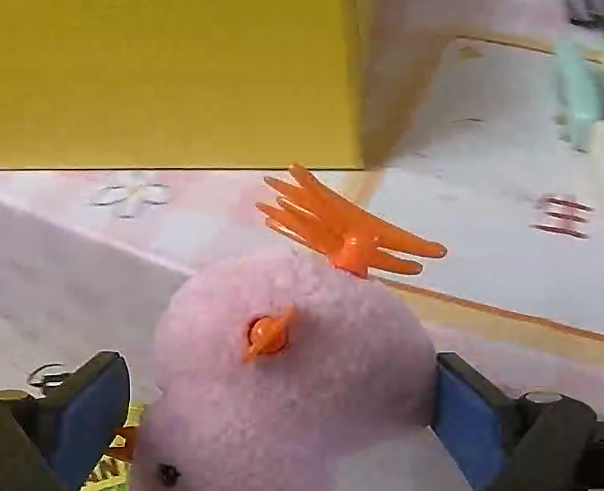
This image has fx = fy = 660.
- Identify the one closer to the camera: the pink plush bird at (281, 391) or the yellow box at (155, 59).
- The pink plush bird, by the look of it.
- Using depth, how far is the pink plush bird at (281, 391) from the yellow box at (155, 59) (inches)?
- The distance is about 8.3 inches.
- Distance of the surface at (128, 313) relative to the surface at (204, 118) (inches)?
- It's about 4.4 inches.
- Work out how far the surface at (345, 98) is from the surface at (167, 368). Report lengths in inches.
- The distance is about 7.7 inches.
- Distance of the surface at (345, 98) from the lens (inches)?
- 11.6 inches from the camera.
